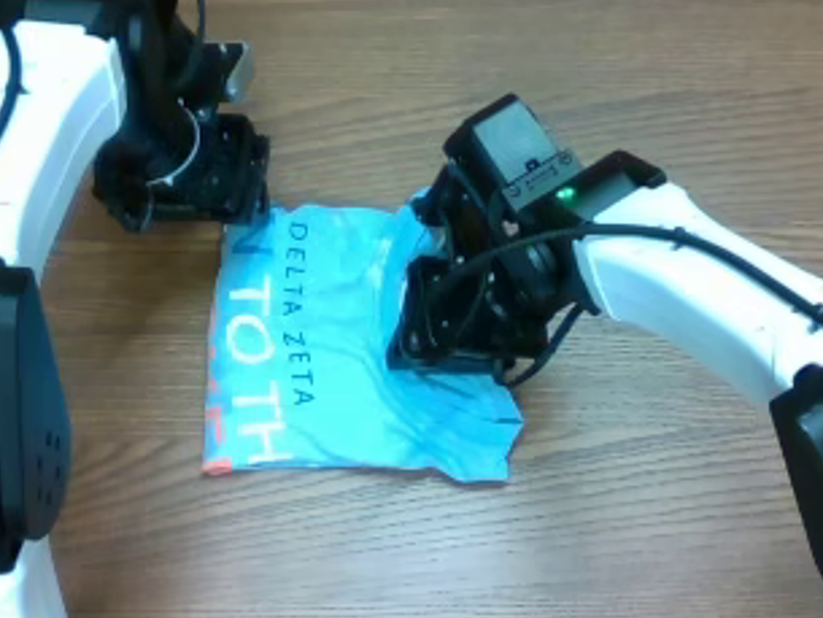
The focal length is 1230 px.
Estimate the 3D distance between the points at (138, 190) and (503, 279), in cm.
24.6
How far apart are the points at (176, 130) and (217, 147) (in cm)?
4.9
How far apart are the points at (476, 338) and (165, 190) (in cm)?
22.1
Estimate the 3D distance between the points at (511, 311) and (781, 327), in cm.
26.4
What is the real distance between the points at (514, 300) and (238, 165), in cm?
19.7
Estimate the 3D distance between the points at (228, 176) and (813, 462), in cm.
43.9
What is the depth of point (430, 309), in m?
0.79
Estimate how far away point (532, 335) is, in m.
0.83
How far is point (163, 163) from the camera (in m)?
0.76
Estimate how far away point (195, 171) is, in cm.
79.2
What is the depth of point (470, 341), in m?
0.79
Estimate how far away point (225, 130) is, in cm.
80.6
